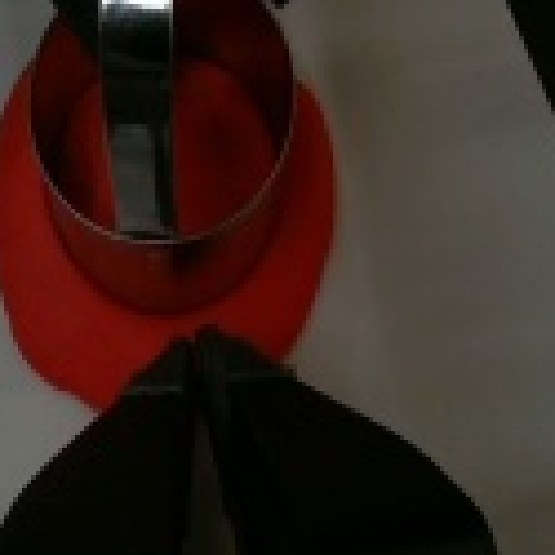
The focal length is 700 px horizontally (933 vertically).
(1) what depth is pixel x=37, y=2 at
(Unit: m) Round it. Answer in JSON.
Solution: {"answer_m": 0.19}
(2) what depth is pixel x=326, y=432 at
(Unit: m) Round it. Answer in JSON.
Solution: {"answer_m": 0.10}
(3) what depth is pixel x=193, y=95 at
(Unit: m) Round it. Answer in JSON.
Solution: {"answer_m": 0.16}
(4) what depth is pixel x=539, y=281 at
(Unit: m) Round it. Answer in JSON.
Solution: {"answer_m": 0.17}
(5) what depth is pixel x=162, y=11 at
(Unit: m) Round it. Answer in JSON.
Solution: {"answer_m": 0.10}
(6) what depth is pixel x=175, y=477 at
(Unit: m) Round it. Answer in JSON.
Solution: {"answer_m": 0.09}
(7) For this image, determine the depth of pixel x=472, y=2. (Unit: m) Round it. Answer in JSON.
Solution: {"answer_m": 0.20}
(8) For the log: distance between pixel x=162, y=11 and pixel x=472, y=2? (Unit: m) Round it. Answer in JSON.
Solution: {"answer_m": 0.12}
